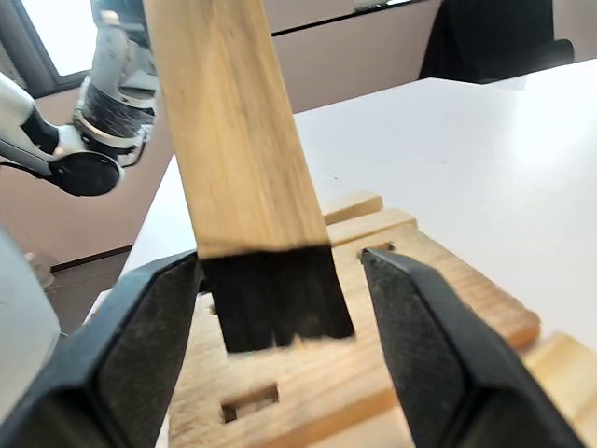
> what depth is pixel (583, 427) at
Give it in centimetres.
Estimated at 12.7cm.
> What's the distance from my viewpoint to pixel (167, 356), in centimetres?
Maybe 7.5cm.
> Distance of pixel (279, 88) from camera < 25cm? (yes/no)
Yes.
